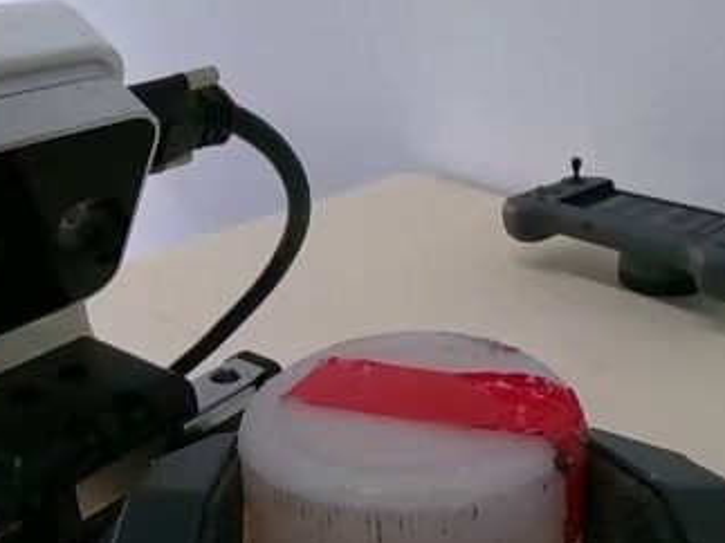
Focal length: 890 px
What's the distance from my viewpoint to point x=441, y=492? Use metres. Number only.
0.082
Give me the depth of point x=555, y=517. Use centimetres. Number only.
8.7
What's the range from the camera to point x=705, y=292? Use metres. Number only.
0.562
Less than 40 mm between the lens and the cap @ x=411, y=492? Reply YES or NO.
NO
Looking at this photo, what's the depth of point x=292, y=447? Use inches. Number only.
3.6
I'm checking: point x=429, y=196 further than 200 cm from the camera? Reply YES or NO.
NO
